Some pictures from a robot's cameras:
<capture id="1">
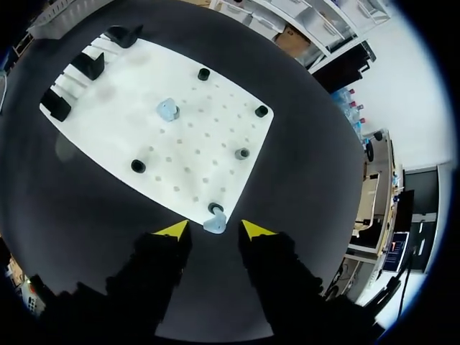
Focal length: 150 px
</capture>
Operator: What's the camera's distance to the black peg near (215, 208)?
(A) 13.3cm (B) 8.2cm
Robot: A
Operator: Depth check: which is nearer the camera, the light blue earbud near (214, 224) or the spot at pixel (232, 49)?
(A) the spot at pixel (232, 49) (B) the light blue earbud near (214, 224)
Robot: B
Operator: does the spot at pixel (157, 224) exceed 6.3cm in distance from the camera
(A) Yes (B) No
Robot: A
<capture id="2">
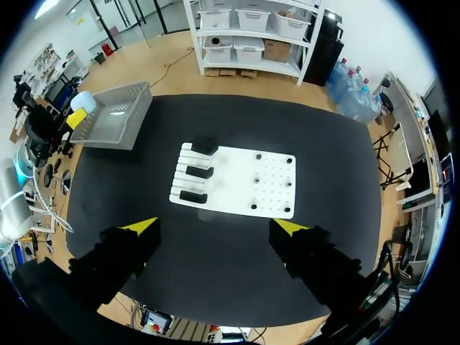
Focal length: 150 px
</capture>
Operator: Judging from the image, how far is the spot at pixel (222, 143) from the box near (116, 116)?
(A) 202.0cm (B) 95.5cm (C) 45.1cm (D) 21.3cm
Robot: C
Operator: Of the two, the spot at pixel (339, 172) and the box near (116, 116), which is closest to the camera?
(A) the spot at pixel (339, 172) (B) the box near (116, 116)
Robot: A
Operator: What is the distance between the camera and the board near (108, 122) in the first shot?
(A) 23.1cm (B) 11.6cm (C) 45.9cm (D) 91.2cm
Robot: B
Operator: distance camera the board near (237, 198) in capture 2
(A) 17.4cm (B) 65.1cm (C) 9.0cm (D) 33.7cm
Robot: D
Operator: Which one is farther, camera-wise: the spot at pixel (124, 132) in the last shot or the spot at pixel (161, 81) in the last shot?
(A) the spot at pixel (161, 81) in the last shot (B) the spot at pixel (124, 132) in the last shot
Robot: A
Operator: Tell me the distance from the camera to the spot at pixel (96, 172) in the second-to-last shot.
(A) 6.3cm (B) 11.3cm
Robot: B
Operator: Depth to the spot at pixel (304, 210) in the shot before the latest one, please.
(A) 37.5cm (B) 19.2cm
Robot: B
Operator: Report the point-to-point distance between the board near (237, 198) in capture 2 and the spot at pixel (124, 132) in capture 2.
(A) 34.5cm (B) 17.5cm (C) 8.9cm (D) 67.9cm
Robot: A
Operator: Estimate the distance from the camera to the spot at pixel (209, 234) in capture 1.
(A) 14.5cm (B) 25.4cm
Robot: A
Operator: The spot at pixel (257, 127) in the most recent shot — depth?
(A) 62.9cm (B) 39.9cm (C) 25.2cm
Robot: B
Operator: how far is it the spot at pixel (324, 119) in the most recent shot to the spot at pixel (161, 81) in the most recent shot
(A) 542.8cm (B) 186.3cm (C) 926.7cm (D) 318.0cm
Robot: B
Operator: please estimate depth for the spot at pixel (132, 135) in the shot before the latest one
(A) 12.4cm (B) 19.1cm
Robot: A
